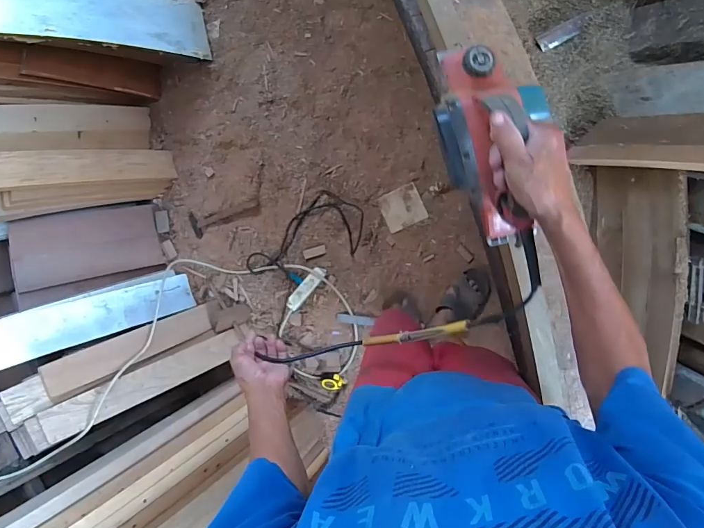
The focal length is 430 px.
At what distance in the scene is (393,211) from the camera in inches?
53.05

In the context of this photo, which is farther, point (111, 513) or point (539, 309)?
point (111, 513)

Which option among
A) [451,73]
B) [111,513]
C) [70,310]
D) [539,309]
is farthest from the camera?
[70,310]

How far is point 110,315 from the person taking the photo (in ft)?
3.931

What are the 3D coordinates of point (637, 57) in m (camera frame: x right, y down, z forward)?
(0.703, -0.517, 0.796)

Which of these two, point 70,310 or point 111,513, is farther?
point 70,310

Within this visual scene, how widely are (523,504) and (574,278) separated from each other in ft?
0.805

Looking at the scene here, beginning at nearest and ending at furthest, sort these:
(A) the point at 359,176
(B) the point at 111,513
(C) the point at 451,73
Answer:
(C) the point at 451,73 → (B) the point at 111,513 → (A) the point at 359,176

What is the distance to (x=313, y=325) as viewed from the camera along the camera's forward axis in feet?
4.543

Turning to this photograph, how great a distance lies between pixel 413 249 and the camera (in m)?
1.353

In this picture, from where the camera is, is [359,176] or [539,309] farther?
[359,176]

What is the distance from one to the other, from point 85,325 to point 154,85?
2.939ft

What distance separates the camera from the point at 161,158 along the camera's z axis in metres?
1.425

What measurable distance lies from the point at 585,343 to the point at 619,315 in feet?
0.162

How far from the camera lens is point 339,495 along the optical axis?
0.321 m

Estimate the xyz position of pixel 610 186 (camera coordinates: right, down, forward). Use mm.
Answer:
(670, -203, 955)

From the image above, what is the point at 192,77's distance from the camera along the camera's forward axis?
1.386 meters

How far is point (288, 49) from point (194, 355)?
3.536ft

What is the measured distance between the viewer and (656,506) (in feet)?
0.596

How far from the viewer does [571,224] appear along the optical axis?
1.298 ft

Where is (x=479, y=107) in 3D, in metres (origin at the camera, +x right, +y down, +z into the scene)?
(0.150, -0.187, 0.472)

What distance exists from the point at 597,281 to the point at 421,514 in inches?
11.11

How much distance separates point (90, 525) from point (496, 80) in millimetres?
1196
